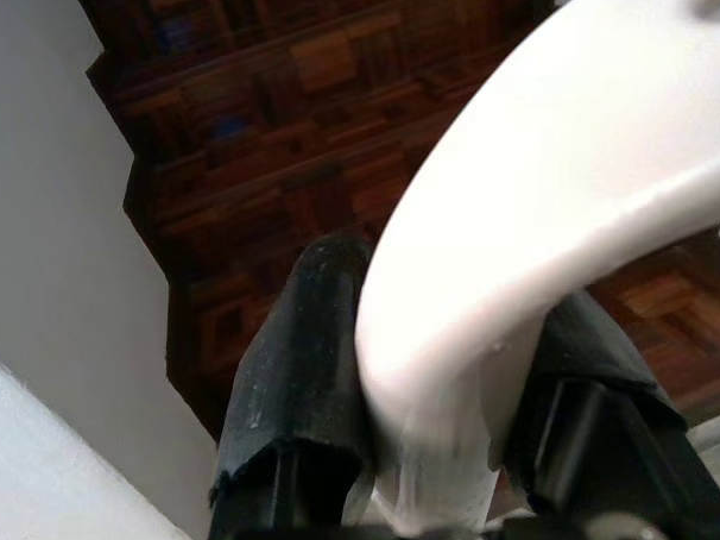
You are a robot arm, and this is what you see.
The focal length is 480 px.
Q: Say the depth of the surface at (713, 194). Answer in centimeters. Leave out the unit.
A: 6.0
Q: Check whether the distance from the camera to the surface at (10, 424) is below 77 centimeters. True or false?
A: True
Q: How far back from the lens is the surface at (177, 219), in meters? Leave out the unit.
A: 0.864
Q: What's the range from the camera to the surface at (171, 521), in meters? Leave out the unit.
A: 0.561
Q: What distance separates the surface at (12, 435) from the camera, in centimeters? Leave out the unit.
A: 43.3
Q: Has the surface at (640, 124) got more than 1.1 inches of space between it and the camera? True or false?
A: True
